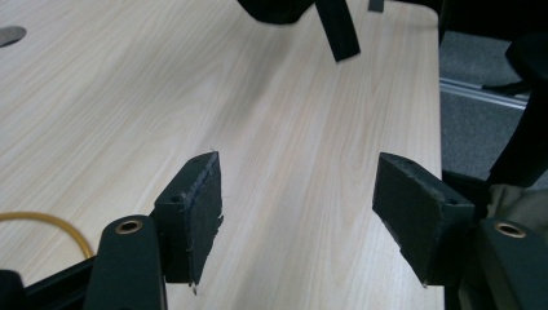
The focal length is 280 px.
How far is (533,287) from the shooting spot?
0.049 metres

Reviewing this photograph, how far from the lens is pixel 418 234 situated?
0.253 feet

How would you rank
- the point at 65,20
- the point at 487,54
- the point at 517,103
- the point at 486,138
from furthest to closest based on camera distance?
the point at 487,54, the point at 517,103, the point at 486,138, the point at 65,20

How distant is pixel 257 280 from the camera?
19.0cm

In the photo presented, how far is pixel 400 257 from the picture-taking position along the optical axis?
0.200 meters

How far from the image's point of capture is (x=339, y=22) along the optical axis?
168mm

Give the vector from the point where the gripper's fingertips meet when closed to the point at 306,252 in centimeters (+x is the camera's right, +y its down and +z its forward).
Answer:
(1.4, 6.2, 8.7)

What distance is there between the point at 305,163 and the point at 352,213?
0.057 meters

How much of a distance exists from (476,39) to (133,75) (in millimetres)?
1872

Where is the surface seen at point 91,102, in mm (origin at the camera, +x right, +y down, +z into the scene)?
(-185, -53, 282)

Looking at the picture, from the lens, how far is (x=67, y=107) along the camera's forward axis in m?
0.278

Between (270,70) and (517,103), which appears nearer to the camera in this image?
(270,70)

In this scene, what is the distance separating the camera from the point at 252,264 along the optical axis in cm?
19.6

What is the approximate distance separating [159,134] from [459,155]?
116.5 cm

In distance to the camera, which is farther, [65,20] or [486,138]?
[486,138]

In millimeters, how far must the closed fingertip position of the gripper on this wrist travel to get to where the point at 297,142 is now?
145

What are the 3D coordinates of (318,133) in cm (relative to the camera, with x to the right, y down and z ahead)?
(4.2, -2.0, 26.4)

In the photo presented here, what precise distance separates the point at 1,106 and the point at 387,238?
37.8 cm

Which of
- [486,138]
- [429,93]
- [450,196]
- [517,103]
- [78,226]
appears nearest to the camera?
[450,196]

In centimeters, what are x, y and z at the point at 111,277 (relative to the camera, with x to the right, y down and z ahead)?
(-3.1, 2.3, 5.3)

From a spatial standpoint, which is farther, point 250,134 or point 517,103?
point 517,103

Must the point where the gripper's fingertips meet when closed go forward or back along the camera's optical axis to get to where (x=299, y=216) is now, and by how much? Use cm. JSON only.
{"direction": "forward", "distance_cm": 10.3}

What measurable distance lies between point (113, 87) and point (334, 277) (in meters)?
0.283

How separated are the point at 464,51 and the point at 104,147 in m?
1.791

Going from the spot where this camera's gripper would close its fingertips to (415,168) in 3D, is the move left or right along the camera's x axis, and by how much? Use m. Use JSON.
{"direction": "right", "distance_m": 0.034}

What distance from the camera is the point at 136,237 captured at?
0.064 m

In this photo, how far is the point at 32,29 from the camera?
36.0 cm
